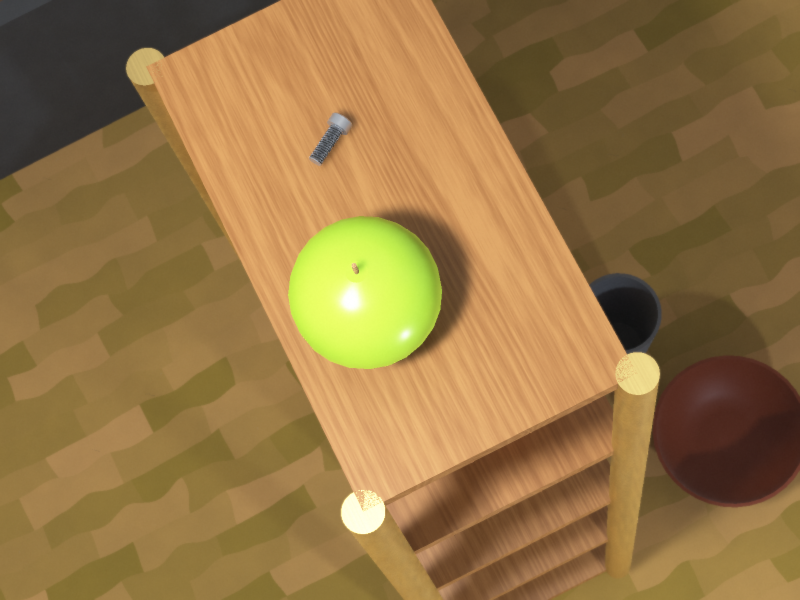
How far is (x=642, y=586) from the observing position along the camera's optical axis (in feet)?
5.016

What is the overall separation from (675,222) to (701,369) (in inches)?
5.83

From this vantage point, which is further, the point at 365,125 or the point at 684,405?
the point at 684,405

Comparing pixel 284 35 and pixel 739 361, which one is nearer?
pixel 284 35

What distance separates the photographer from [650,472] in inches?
61.24

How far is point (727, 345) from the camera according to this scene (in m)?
1.580

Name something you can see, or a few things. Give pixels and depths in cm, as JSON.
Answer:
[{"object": "bolt", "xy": [330, 137], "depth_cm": 94.0}]

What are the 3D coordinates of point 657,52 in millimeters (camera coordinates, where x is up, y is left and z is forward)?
(227, -236, 1664)

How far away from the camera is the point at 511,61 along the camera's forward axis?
1.676 m

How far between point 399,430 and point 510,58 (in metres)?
0.833

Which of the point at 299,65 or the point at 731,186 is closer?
the point at 299,65

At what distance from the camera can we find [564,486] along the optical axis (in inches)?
47.90

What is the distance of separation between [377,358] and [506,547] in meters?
0.375

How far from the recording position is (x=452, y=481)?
1.058 meters

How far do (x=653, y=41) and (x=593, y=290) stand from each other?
291mm

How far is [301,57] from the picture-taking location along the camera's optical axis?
3.163 ft

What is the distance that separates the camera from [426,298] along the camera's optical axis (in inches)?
34.07

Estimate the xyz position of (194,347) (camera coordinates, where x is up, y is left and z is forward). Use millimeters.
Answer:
(-43, 184, 1628)
